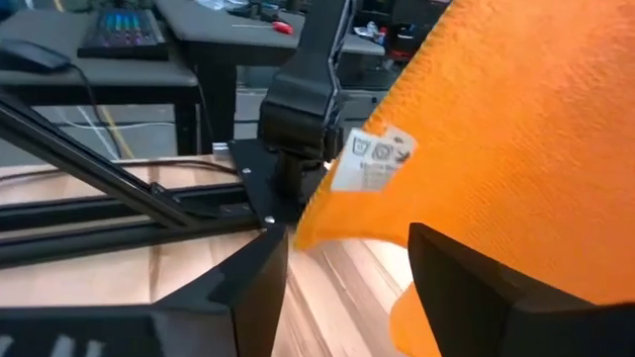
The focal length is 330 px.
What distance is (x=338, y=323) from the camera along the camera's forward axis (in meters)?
0.284

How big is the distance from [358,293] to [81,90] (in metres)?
0.529

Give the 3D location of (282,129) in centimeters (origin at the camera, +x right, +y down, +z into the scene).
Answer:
(-3.5, -4.9, 33.0)

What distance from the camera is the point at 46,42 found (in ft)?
2.038

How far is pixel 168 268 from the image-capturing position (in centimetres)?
30.9

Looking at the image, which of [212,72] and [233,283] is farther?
[212,72]

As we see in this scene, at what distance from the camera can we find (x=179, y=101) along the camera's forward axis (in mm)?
611

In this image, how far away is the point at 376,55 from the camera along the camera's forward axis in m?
0.747

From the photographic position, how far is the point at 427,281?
0.090 meters

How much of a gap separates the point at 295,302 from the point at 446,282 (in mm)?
239

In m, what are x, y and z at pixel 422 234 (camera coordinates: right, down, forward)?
(0.031, 0.016, 0.095)

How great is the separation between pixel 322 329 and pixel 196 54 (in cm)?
51.6

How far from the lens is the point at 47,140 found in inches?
9.50

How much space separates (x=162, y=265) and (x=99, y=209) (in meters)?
0.094

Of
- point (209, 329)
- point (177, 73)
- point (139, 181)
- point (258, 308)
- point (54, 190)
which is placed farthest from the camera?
point (177, 73)

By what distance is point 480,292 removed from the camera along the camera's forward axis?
66 millimetres

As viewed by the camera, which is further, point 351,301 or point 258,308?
point 351,301

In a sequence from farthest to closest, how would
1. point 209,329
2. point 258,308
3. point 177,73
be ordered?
point 177,73, point 258,308, point 209,329

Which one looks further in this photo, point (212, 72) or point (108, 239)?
point (212, 72)

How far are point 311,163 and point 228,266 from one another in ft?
0.975

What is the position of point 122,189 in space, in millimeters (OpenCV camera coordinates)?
(-167, 10, 284)

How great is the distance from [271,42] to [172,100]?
8.33 inches

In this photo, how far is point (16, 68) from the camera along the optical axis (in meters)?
0.480
